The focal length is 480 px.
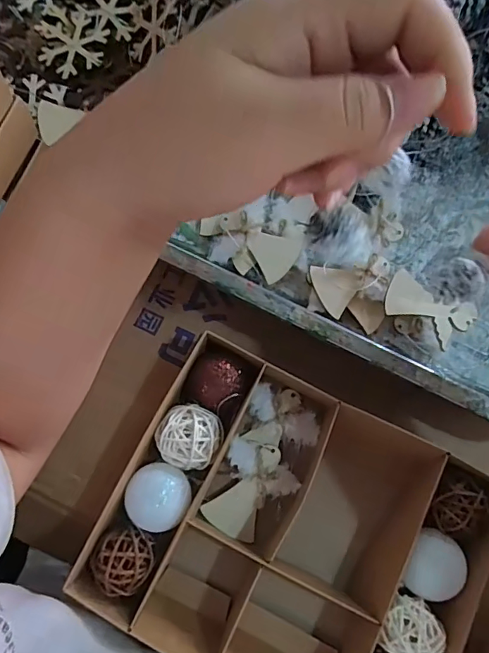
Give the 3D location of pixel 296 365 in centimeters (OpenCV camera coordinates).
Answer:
(3.6, 2.7, 33.4)

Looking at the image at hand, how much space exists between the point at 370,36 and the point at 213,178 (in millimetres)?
60

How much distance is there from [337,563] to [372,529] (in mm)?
31

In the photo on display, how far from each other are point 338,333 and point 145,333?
0.135 metres

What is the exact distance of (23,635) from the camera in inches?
8.51

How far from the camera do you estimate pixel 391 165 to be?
0.211 metres

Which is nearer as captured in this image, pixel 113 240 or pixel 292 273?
pixel 113 240

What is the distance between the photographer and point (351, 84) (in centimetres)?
13.1

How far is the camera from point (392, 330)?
33.8cm

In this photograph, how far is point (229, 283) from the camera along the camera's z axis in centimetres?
29.5

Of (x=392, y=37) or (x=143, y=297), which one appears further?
(x=143, y=297)

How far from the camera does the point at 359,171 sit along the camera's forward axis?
0.501 ft

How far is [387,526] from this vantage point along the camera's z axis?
0.295 meters

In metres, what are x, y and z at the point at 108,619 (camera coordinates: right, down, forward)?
(-0.074, 0.161, 0.264)

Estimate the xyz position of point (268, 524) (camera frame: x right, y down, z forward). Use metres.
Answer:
(0.015, 0.125, 0.304)

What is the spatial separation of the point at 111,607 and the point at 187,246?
9.09 inches

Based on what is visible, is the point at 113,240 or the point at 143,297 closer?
the point at 113,240

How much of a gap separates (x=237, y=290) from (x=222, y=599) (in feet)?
0.620

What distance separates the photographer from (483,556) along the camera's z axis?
0.896 ft

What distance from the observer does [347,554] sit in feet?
0.996

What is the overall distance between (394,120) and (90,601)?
0.902 ft

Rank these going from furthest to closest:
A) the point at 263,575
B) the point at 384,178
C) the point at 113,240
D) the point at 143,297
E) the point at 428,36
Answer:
the point at 143,297
the point at 263,575
the point at 384,178
the point at 113,240
the point at 428,36

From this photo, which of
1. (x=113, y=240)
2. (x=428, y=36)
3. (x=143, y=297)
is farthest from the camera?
(x=143, y=297)
